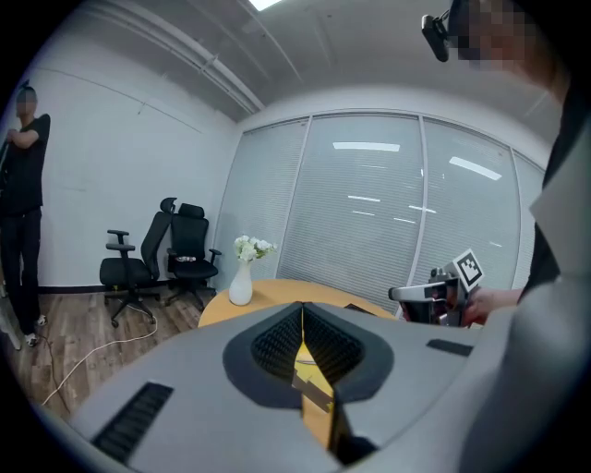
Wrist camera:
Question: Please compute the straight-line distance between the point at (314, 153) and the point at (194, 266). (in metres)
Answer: A straight line from the point at (314, 153) to the point at (194, 266) would be 1.843 m long.

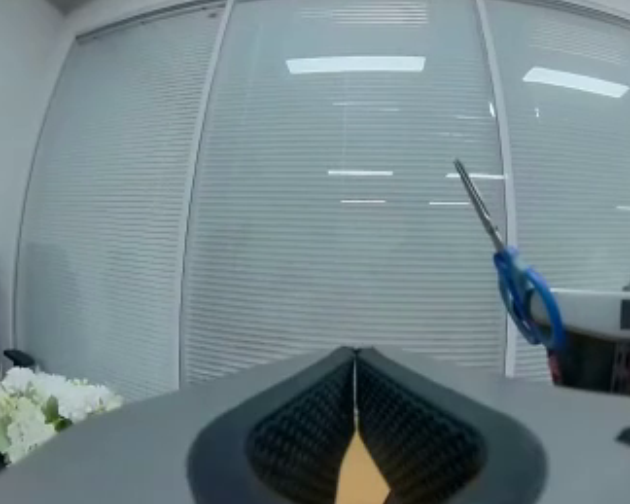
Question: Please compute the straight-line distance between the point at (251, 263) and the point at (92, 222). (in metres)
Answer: A straight line from the point at (251, 263) to the point at (92, 222) would be 0.766 m long.

